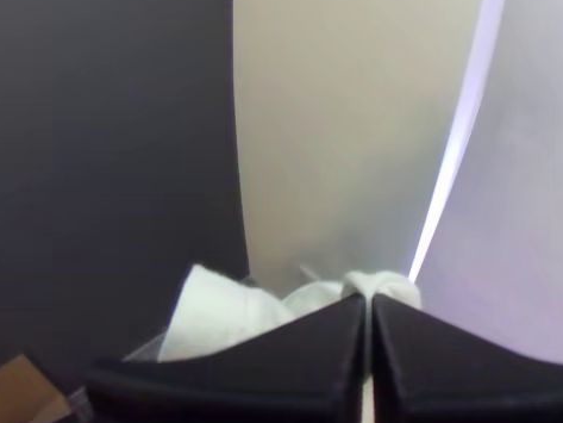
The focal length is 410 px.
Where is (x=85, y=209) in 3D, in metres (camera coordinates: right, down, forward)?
(-0.425, -0.002, 0.811)

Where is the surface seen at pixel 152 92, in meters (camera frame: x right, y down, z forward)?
(-0.270, -0.236, 0.789)

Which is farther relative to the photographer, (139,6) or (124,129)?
(124,129)

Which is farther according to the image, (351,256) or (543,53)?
(351,256)

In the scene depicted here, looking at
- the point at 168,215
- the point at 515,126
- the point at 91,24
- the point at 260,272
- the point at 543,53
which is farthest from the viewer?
the point at 260,272

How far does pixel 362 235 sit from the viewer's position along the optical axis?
31.93 inches

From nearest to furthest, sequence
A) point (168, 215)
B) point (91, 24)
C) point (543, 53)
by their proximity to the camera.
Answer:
point (543, 53) → point (91, 24) → point (168, 215)

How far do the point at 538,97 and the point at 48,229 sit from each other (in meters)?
0.891

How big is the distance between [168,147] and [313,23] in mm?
426

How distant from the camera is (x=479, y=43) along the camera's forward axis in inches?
17.64

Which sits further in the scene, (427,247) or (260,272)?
(260,272)

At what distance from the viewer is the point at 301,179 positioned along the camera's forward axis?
88.6cm

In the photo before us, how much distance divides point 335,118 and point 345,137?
40 mm

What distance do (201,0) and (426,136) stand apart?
520 mm

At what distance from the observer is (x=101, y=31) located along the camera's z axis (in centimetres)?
63.8

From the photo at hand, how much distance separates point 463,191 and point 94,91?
2.191 feet

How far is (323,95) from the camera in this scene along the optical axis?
2.362ft

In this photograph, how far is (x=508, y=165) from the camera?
0.491 meters

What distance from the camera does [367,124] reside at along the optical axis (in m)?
0.669

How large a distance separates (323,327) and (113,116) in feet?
2.592

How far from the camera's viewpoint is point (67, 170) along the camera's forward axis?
736mm

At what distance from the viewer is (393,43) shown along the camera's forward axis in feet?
1.809

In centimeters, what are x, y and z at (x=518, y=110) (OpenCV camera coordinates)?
(29.5, -13.0, 44.6)
